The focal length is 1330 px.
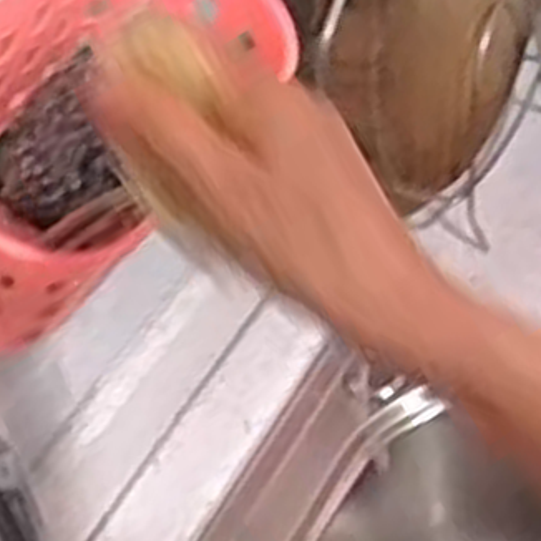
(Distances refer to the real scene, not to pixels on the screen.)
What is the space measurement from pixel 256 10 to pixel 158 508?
31.3 cm

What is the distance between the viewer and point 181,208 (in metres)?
0.405

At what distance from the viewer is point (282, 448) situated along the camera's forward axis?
2.620ft

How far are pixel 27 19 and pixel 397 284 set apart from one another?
0.269 m

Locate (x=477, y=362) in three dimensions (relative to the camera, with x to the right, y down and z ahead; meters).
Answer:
(0.058, 0.026, 0.370)

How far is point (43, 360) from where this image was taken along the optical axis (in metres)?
0.723

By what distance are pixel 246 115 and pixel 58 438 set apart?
37.6 cm

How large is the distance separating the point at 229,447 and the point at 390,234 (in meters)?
0.425

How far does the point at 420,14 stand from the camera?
764 millimetres

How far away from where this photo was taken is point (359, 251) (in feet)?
1.256

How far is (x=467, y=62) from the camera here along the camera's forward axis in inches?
33.05

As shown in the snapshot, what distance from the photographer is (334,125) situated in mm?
420

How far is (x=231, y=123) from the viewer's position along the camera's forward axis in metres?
0.404

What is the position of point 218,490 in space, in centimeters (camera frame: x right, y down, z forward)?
(-3.0, 12.7, 78.1)

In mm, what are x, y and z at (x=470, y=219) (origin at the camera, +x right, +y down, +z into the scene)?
(135, -34, 894)

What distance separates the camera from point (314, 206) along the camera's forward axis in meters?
0.387

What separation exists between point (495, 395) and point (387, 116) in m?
0.406

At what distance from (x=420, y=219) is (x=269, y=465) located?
0.232 m
